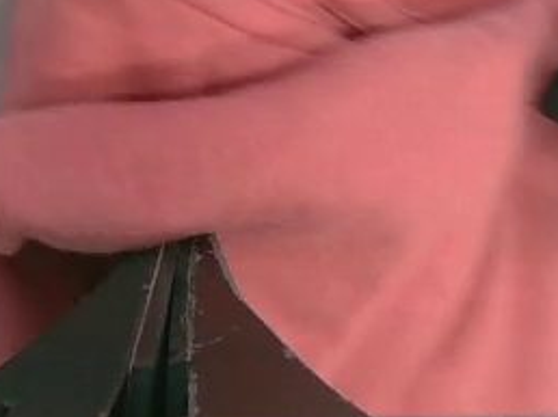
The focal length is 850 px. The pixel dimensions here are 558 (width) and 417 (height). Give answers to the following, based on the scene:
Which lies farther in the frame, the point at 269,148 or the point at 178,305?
the point at 269,148

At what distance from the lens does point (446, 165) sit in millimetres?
180

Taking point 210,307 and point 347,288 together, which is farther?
point 347,288

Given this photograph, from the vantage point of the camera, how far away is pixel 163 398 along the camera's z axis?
0.257 ft

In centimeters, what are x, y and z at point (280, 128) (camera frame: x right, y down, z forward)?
(0.0, -1.4, 15.1)

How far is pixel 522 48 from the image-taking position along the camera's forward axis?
19.6 cm

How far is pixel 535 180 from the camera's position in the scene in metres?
0.223

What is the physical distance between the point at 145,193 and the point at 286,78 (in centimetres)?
4.3

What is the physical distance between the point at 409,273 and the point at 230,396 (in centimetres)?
11.4

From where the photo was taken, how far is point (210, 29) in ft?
0.492

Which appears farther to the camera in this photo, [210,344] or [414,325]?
[414,325]

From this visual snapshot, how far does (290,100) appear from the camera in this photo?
15.4 cm

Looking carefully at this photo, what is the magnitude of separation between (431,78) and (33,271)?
89 mm

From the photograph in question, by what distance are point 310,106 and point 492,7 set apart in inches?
2.74

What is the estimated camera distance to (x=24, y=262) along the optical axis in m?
0.136

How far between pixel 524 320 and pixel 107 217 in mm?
140

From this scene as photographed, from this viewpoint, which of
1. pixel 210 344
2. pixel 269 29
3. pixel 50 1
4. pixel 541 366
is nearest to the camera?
pixel 210 344

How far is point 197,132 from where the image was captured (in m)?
0.141

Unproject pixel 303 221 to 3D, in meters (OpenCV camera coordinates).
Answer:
(0.004, 0.002, 0.160)

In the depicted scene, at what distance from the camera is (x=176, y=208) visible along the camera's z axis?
0.442ft

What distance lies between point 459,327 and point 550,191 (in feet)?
0.154

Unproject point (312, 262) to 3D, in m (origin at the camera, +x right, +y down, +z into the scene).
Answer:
(0.006, 0.010, 0.169)

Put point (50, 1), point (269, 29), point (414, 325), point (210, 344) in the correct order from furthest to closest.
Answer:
point (414, 325)
point (269, 29)
point (50, 1)
point (210, 344)
